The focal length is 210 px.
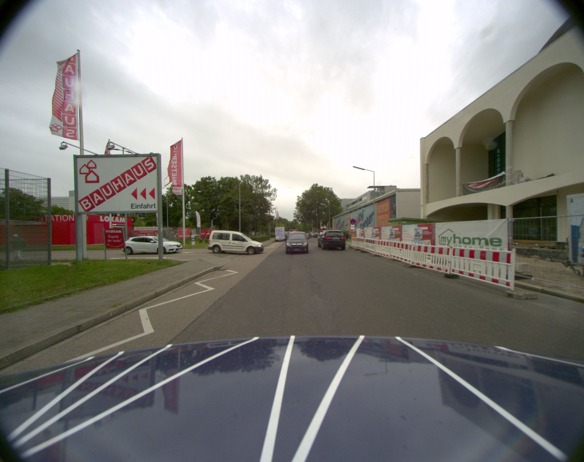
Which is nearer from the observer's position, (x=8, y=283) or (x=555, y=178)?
(x=8, y=283)

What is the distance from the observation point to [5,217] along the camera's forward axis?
26.3ft

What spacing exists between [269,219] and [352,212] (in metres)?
31.2

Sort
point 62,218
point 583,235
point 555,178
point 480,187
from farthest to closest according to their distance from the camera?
point 62,218 → point 480,187 → point 555,178 → point 583,235

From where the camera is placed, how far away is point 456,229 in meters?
8.93

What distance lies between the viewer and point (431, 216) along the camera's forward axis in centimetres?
2235

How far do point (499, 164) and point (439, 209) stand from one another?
8.86 meters

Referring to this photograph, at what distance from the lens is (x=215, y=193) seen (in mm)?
78269

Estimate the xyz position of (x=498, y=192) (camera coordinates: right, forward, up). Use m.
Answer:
(14.47, 14.48, 2.90)

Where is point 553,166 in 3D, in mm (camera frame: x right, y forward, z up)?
(16100, 12675, 4102)

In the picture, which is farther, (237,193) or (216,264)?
(237,193)

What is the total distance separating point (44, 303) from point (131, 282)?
89.8 inches

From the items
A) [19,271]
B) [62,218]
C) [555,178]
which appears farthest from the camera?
[62,218]

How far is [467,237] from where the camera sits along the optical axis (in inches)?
327

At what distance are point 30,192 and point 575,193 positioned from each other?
27.5 m

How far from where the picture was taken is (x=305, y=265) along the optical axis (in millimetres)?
10336

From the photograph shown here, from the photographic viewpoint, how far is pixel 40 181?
9.11 m

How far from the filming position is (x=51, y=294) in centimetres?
565

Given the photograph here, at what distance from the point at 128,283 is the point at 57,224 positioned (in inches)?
1057

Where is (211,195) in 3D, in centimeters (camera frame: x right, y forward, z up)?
(-2740, 6835, 1239)

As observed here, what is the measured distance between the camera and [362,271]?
8.67 meters

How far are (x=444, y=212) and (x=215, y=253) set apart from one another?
23.8 m
